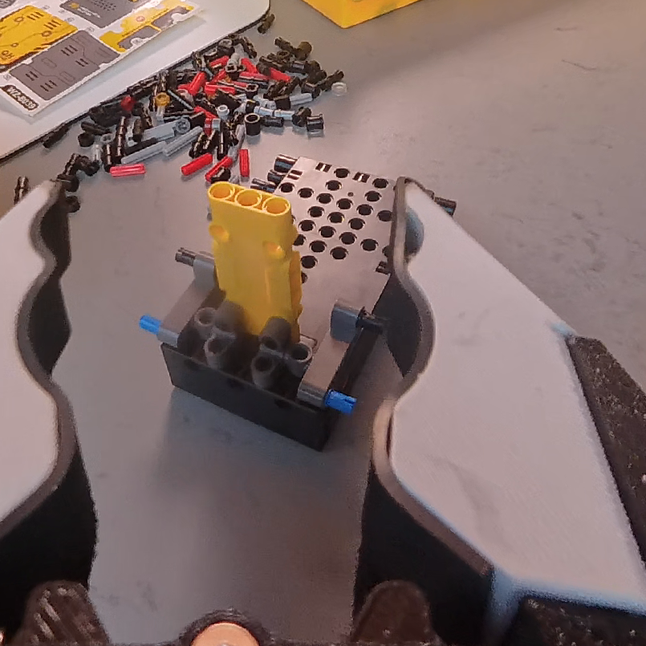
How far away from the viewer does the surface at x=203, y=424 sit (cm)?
21.5 centimetres

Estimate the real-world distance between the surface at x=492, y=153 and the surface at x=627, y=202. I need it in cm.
5.8 centimetres

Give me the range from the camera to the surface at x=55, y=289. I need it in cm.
9.9 centimetres

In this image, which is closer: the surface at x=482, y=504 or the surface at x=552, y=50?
The surface at x=482, y=504

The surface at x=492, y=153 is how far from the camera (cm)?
29.7 centimetres

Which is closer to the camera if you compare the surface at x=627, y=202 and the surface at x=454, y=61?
The surface at x=627, y=202

